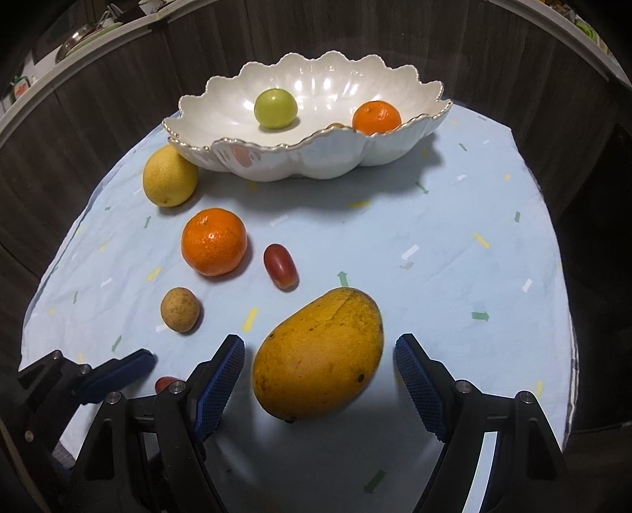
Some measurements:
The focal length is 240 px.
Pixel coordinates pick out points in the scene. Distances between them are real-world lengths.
From the point at (408,291), how far is the point at (499,306)?
6.6 centimeters
How far is the point at (411,231) located from the point at (136,253)?
22.7 centimeters
In three-dimensional space, how far apart are the point at (220,263) and the point at (426,227)?
14.2 centimeters
Estimate depth: the point at (426,227).
16.3 centimeters
Which one is closer up, the point at (411,231) or the point at (408,291)?
the point at (408,291)
